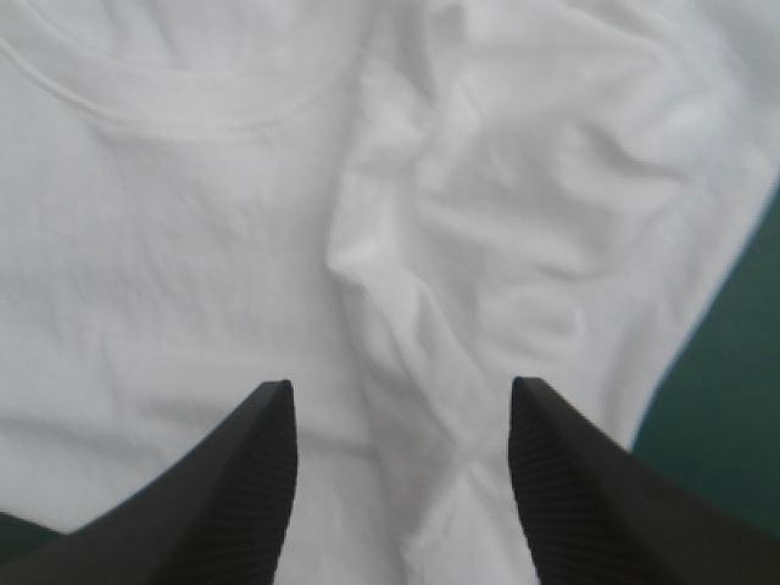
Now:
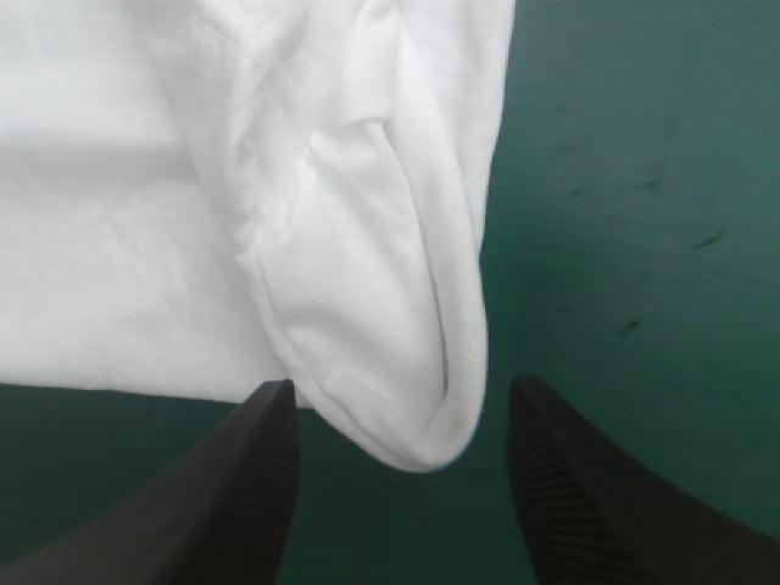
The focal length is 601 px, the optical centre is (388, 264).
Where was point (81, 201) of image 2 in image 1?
hidden
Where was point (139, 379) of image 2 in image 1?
out of view
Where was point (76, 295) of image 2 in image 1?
hidden
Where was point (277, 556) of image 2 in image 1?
on the gripper
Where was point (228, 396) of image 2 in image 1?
out of view
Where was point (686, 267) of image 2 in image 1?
out of view
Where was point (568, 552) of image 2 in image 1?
on the gripper
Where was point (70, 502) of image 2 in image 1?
out of view
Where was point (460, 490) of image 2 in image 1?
out of view
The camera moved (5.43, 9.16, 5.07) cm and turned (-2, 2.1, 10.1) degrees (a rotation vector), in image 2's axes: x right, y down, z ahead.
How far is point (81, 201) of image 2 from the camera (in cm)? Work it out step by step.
Match in image 1: hidden, so can't triangulate
Depth ≈ 18.2 cm
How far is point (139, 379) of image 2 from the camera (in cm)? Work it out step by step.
Match in image 1: out of view, so can't triangulate
Depth ≈ 19.2 cm
